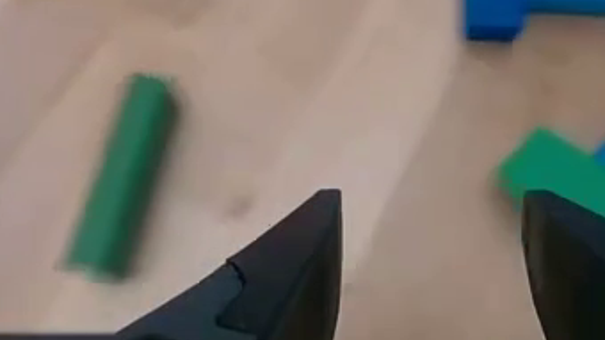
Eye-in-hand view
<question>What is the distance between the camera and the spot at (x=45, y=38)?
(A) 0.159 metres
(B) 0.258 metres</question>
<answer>B</answer>
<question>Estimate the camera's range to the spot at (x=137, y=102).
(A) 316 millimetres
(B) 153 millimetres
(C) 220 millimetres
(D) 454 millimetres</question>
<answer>C</answer>
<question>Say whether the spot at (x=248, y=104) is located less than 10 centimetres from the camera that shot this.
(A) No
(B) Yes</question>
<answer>A</answer>
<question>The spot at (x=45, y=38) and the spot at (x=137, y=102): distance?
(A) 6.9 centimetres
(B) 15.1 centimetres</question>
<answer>A</answer>
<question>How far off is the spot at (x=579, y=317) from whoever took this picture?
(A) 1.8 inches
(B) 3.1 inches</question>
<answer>B</answer>
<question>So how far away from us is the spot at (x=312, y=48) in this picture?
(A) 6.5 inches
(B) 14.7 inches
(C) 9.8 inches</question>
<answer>C</answer>
